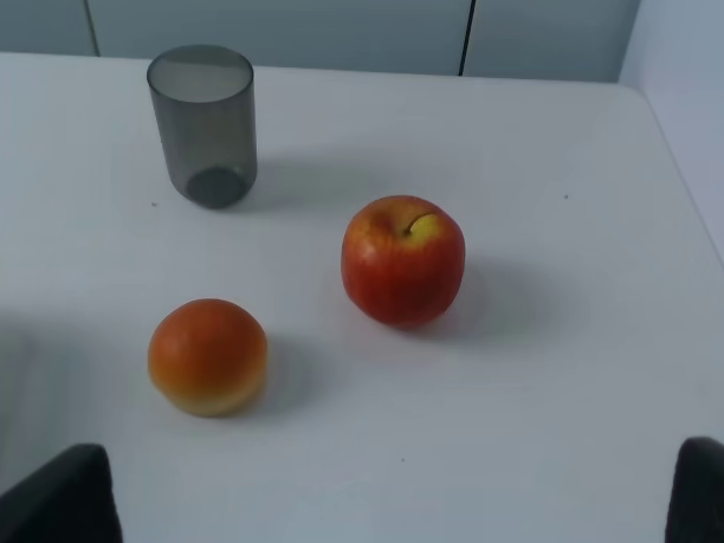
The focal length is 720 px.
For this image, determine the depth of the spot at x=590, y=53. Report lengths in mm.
804 mm
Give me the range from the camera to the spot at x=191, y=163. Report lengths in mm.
521 mm
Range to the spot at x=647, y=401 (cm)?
46.7 cm
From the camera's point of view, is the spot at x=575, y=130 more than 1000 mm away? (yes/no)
no
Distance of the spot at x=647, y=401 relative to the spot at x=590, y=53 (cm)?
47.3 cm
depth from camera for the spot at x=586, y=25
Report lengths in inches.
30.7 in
